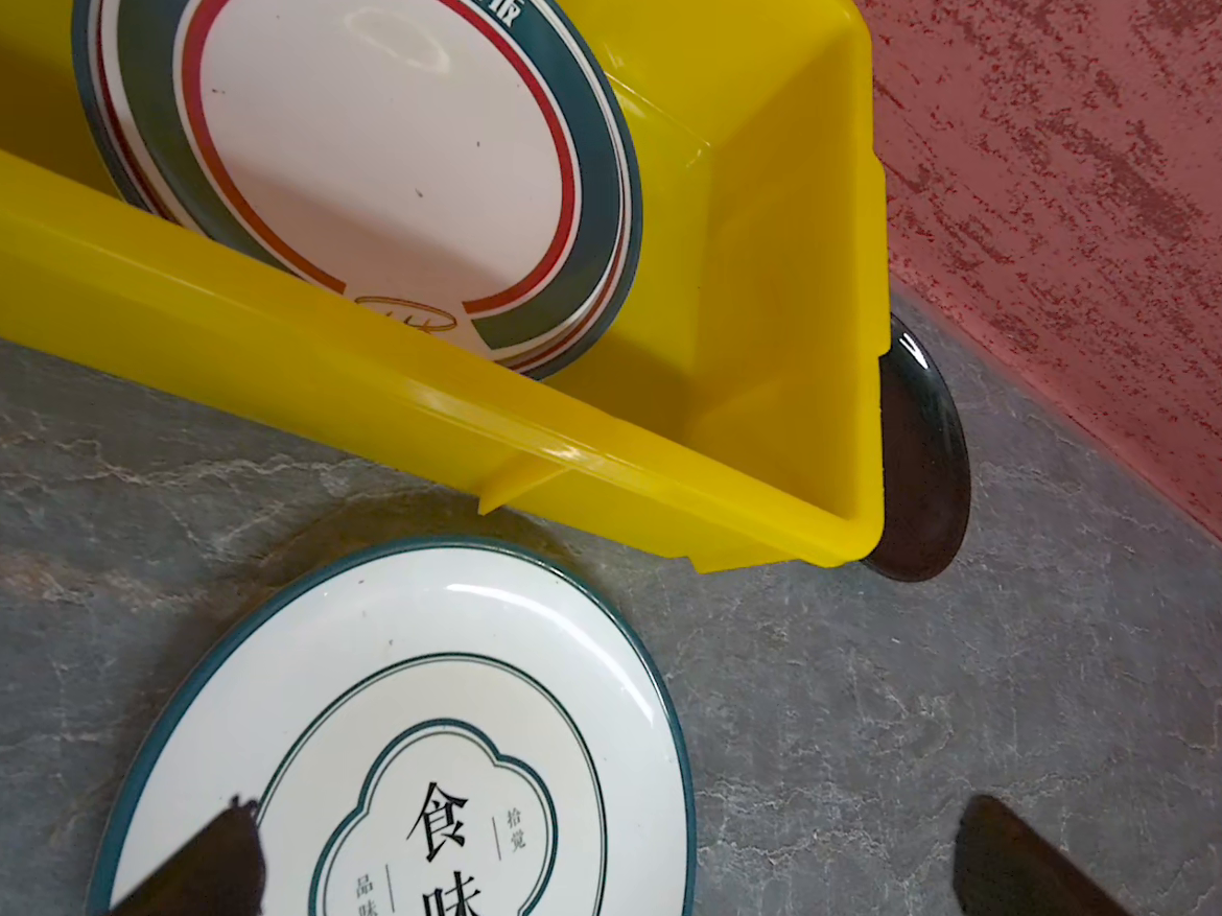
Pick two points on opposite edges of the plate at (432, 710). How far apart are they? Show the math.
True size ≈ 17.7 cm
Opposite edges: (118, 804), (692, 804)
Size in pixels = 692 - 118 = 574 px
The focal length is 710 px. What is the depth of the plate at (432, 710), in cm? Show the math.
Depth = focal length × true size / size in pixels = 710 × 17.7 / 574 = 21.9 cm
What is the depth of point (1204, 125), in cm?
36.1
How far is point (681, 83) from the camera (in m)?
0.349
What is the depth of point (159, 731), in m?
0.181
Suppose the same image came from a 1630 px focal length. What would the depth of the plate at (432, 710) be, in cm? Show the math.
Depth = focal length × true size / size in pixels = 1630 × 17.7 / 574 = 50.3 cm
